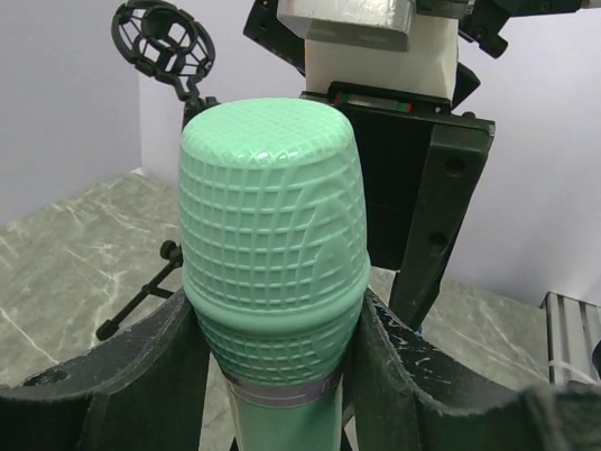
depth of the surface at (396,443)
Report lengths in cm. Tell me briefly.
In camera coordinates, the surface at (396,443) has a depth of 7.8 centimetres.
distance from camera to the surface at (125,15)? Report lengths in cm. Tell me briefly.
The surface at (125,15) is at a depth of 44.9 centimetres.
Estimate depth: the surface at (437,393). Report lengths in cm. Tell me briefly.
Measured from the camera, the surface at (437,393) is 7.0 centimetres away.
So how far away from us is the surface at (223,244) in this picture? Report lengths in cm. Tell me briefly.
Measured from the camera, the surface at (223,244) is 9.5 centimetres away.
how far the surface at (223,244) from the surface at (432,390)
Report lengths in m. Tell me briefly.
The surface at (432,390) lies at a distance from the surface at (223,244) of about 0.047 metres.
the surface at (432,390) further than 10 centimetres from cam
No.
